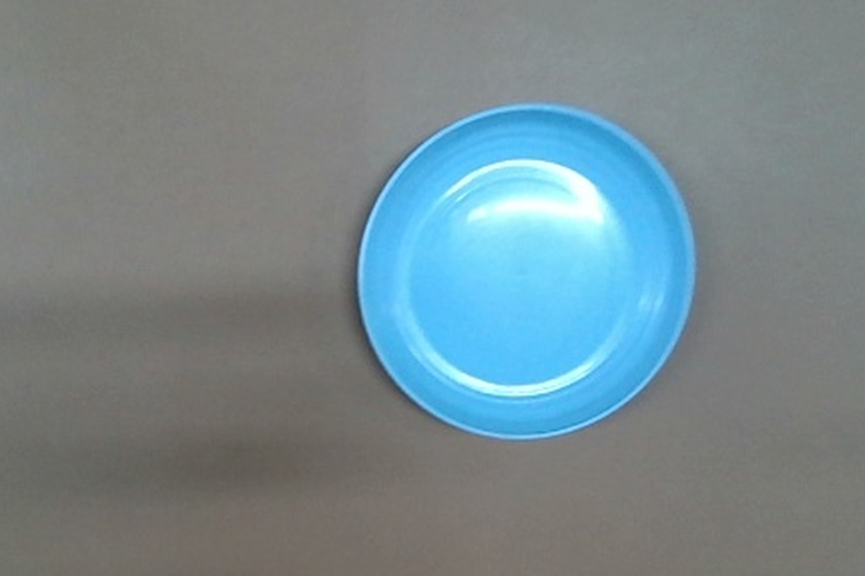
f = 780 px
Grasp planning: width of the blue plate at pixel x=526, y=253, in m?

0.197 metres.

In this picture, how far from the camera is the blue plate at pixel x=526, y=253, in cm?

47.3 centimetres.

